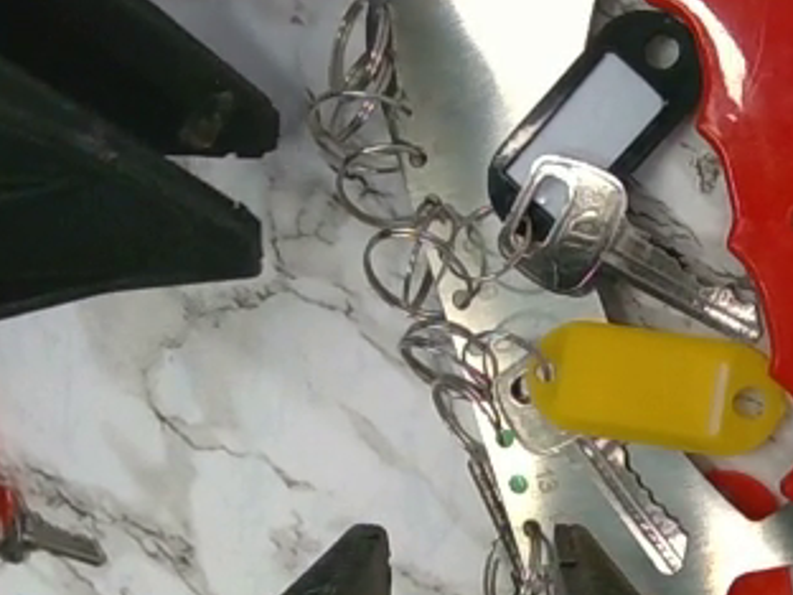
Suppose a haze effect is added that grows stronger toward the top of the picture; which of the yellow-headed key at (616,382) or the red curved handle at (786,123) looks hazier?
the red curved handle
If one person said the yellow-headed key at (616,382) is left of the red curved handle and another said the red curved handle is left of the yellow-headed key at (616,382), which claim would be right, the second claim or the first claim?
the first claim
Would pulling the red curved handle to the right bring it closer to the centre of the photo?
no
